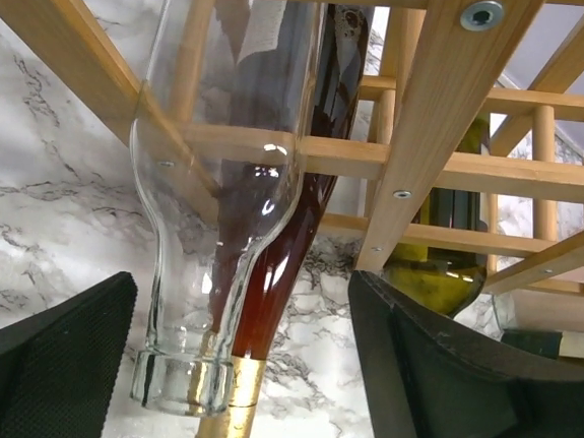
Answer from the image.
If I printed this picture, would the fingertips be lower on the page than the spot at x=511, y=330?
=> No.
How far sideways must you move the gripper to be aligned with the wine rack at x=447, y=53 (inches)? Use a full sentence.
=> To line the gripper up with the wine rack at x=447, y=53, it needs to move 1.9 in right.
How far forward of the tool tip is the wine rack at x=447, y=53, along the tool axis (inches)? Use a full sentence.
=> Ignoring sideways offset, the wine rack at x=447, y=53 is ahead of the fingertips along the tool axis by 0.4 in.
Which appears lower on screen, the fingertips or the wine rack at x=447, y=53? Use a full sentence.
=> In the photo, the fingertips appear lower than the wine rack at x=447, y=53.
